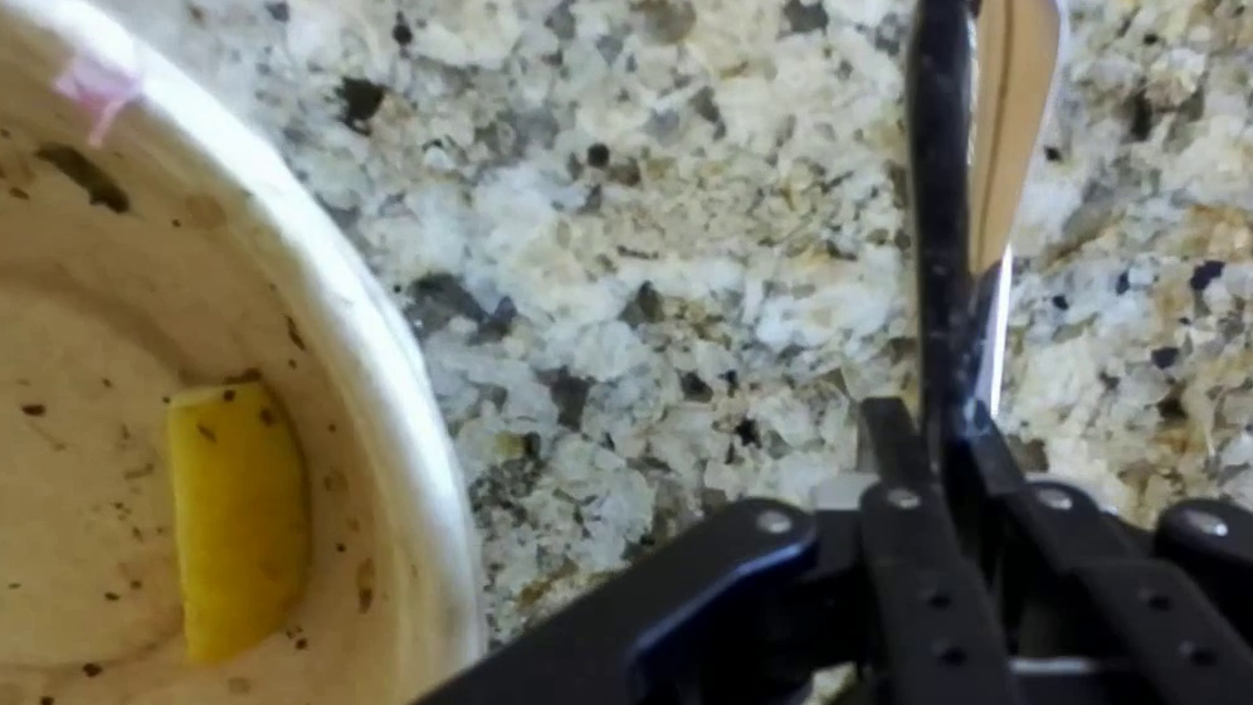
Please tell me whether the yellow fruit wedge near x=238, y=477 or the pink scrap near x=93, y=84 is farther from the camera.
yellow fruit wedge
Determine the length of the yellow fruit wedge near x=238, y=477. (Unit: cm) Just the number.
5.3
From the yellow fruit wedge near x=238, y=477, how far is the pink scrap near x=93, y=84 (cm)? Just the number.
8.4
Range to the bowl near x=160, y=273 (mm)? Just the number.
178
